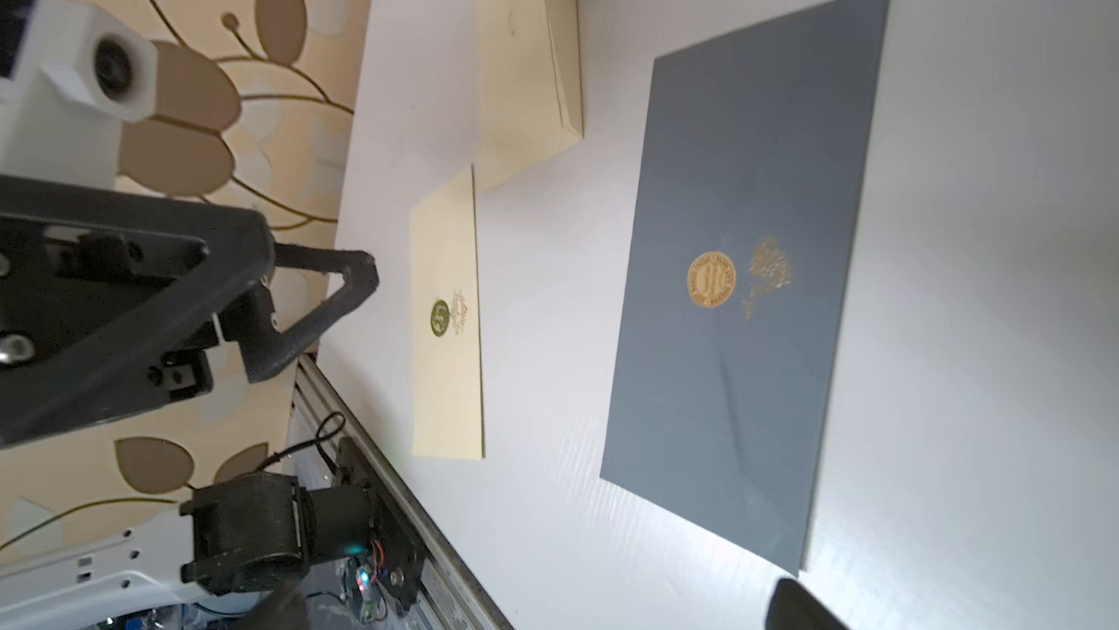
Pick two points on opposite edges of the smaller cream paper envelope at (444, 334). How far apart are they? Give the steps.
Real size: about 22.0 cm
Endpoints: (441, 189), (448, 457)
Apparent size = sqrt((448 - 441)^2 + (457 - 189)^2) = 268 px
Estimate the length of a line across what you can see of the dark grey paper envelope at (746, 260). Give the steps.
Real size: about 10.5 cm
Endpoints: (631, 243), (846, 275)
Apparent size = sqrt((846 - 631)^2 + (275 - 243)^2) = 217 px
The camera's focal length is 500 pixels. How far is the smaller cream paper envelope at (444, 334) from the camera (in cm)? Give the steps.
Depth = focal length * real size / apparent size = 500 * 22.0 / 268 = 41.0 cm
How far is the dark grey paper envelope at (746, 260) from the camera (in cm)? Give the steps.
Depth = focal length * real size / apparent size = 500 * 10.5 / 217 = 24.2 cm
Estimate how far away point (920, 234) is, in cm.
17.9
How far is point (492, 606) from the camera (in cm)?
36.4
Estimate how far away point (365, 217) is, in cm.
58.3
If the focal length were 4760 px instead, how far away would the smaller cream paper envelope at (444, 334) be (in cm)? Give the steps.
Depth = focal length * real size / apparent size = 4760 * 22.0 / 268 = 390.7 cm
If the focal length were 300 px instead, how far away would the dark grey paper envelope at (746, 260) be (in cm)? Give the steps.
Depth = focal length * real size / apparent size = 300 * 10.5 / 217 = 14.5 cm
